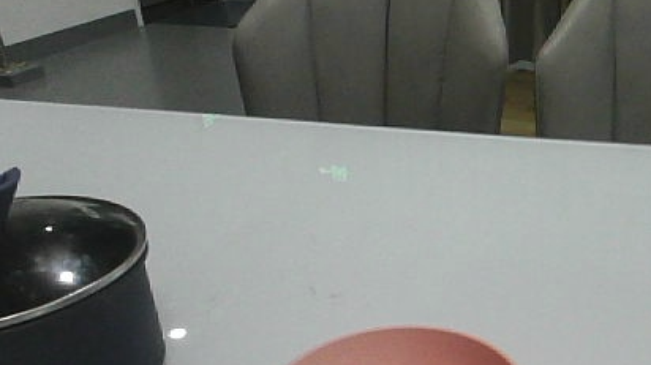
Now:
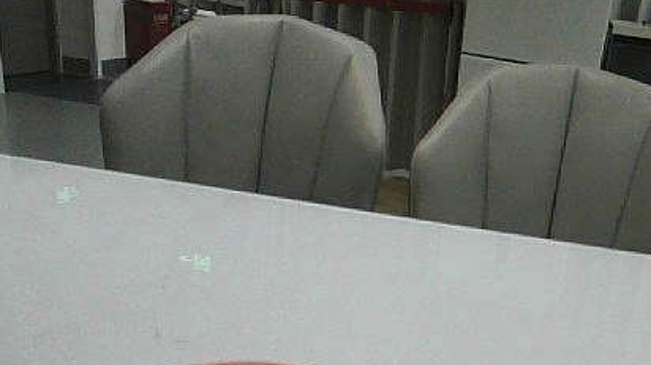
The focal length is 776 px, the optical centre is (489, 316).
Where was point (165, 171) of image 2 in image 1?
[297, 102]
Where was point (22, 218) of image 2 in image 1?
[179, 177]
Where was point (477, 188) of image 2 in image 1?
[606, 88]
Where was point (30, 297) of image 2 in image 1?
[197, 259]
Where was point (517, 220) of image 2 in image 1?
[650, 118]
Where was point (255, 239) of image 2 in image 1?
[389, 177]
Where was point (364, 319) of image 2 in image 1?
[501, 258]
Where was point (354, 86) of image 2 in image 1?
out of view
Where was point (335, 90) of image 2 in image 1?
out of view
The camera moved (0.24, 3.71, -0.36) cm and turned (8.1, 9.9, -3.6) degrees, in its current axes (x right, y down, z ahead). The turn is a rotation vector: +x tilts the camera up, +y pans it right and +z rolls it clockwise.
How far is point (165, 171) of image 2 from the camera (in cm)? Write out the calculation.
Match in image 1: (297, 102)
Lens distortion: small
With the camera's turn undone = (297, 102) rotated by (-8.1, -9.9, 3.6) degrees = (166, 192)
Disparity in y = 192 − 171 = 21 px
Pixels from centre = 192 − 316 = -124 px
Depth = (focal length × move down − pixels from centre × move ahead) ÷ disparity = (776 × 3.71 − (-124) × (-0.36)) ÷ 21 = (2878.96 − 44.64) ÷ 21 = 2834.32 ÷ 21 = 135.0 cm
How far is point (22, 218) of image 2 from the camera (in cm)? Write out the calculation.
Match in image 1: (179, 177)
Lens distortion: small
With the camera's turn undone = (179, 177) rotated by (-8.1, -9.9, 3.6) degrees = (24, 256)
Disparity in y = 256 − 218 = 38 px
Pixels from centre = 256 − 316 = -60 px
Depth = (focal length × move down − pixels from centre × move ahead) ÷ disparity = (776 × 3.71 − (-60) × (-0.36)) ÷ 38 = (2878.96 − 21.6) ÷ 38 = 2857.36 ÷ 38 = 75.2 cm
